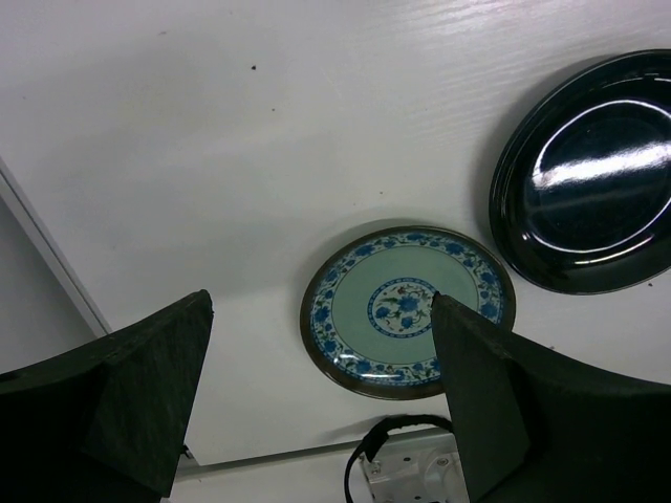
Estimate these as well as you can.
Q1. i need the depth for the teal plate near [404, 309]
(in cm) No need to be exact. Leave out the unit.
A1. 30

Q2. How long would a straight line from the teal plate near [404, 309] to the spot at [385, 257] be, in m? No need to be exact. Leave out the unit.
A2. 0.05

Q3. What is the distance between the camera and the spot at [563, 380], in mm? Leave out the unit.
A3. 70

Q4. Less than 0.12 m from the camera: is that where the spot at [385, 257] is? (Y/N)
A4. N

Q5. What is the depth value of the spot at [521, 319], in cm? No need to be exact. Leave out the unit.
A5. 31

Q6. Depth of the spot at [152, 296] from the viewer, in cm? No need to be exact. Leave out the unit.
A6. 30

